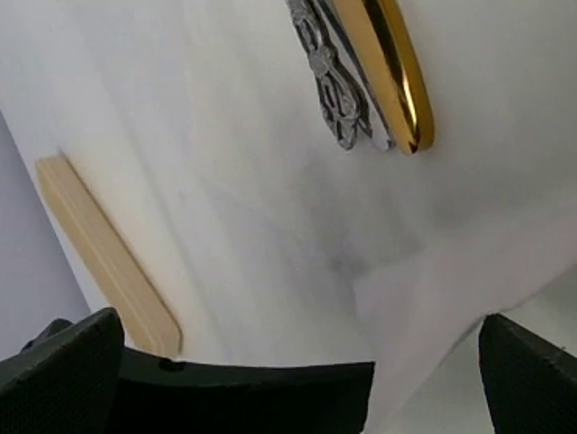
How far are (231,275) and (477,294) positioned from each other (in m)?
0.167

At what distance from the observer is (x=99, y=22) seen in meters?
0.343

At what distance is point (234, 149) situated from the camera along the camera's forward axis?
266 millimetres

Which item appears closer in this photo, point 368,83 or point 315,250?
point 368,83

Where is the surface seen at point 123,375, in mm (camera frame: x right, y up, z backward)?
(-52, -51, -194)

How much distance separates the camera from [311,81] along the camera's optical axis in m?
0.206

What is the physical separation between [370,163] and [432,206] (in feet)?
0.090

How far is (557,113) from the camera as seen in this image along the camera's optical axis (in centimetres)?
13.7

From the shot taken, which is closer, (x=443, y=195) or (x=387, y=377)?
(x=443, y=195)

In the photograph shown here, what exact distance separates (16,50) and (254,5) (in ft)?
1.217

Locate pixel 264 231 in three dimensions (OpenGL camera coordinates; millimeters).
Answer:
(-10, -7, -270)

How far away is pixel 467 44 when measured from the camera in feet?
0.493

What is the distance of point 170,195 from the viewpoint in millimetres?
346

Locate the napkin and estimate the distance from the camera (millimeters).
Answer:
(543, 117), 139 millimeters

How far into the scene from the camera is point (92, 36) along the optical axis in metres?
0.358

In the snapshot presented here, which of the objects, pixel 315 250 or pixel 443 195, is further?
pixel 315 250

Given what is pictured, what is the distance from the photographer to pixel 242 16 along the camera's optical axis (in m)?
0.226

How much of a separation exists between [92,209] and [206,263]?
174mm
